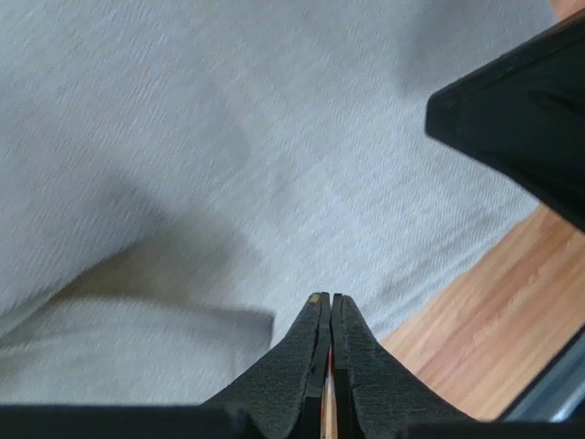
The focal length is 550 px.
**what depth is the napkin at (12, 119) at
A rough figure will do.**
14 cm.

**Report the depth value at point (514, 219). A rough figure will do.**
23 cm.

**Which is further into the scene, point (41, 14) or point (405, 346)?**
Point (405, 346).

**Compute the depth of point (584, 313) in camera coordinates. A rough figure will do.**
27 cm.

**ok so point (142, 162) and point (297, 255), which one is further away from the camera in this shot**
Point (297, 255).

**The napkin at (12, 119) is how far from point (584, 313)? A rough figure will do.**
27 cm.

